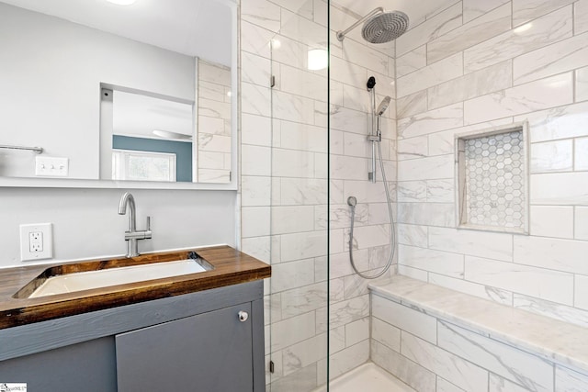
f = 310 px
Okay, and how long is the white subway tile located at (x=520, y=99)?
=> 1.6 feet
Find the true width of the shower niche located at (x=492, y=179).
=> 1.1 feet
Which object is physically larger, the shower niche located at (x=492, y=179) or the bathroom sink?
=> the bathroom sink
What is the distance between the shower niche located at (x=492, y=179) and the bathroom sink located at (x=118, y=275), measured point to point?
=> 5.4 feet
